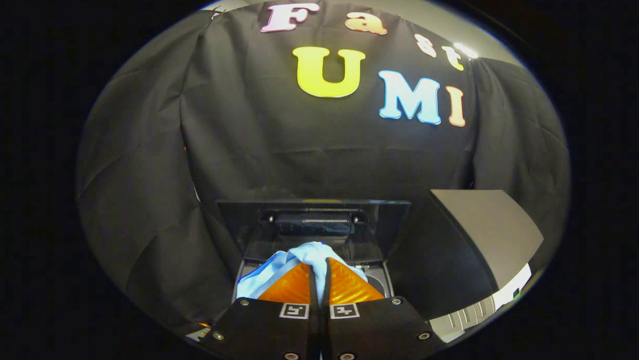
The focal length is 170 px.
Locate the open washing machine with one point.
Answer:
[378, 285]

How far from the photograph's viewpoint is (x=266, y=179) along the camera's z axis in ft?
2.399

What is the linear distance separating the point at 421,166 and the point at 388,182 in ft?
0.737

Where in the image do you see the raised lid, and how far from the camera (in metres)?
[314,222], 0.305 metres

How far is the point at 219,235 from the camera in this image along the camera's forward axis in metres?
0.744

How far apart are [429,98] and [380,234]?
0.844 metres

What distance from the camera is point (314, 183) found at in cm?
78.3

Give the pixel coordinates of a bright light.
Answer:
(465,50)

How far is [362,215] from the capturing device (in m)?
0.308

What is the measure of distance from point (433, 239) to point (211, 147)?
83.4 centimetres

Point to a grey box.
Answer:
(487, 228)

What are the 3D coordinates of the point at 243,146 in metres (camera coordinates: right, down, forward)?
(-0.317, -0.163, 0.650)

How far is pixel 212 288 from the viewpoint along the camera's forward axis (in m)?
0.600

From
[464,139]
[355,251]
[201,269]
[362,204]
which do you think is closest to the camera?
[362,204]

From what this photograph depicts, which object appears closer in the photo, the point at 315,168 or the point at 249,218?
the point at 249,218

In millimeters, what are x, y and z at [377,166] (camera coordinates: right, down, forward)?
(282, -79, 789)

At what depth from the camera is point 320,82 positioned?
60.6 cm

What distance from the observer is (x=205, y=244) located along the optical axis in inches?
25.19

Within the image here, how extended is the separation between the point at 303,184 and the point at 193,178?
0.525m

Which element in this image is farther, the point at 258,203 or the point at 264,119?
the point at 264,119

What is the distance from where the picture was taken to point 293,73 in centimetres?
56.6

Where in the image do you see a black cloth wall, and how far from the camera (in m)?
[320,150], 0.725 m
